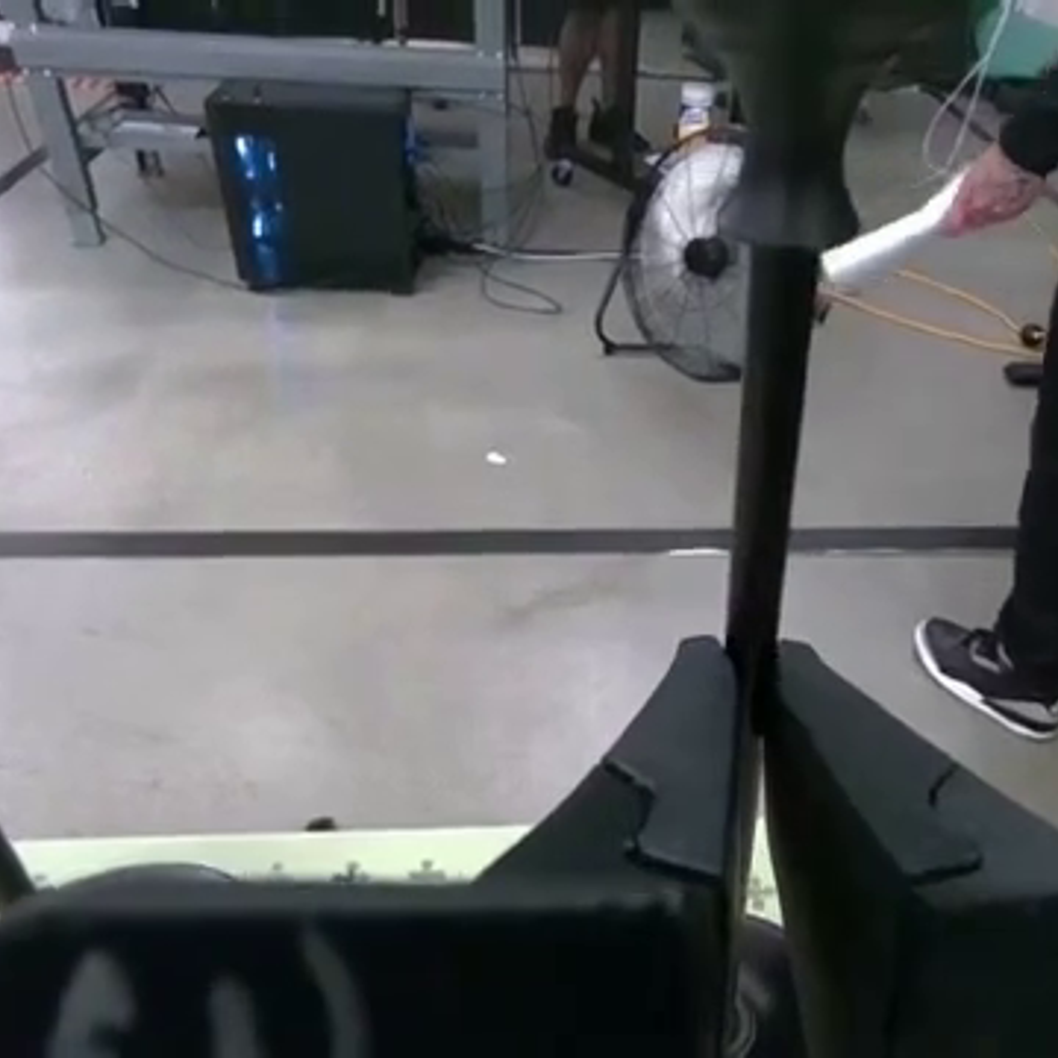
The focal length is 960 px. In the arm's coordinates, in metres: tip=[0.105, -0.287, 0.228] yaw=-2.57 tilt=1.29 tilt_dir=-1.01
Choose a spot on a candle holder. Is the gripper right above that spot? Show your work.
Candle holder: pixel (753, 442)
Where the gripper would land: (757, 684)
Error right in the picture ≈ -0.004 m
Error up in the picture ≈ 0.000 m
Picture right, in the arm's axes = (cos(yaw), sin(yaw)) = (cos(-2.57), sin(-2.57)) = (-0.841, -0.541)
Picture up, in the arm's axes = (-sin(yaw), cos(yaw)) = (0.541, -0.841)
Move = error right × picture right + error up × picture up = -0.004 × (-0.841, -0.541) + 0.000 × (0.541, -0.841) = (0.003, 0.002) m
New position = tip + move = (0.105, -0.287) + (0.003, 0.002) = (0.108, -0.285) m
Distance to move = √(0.003² + 0.002²) = 0.004 m
Lined up (within 0.02 m)? 0.004 < 0.02, so yes
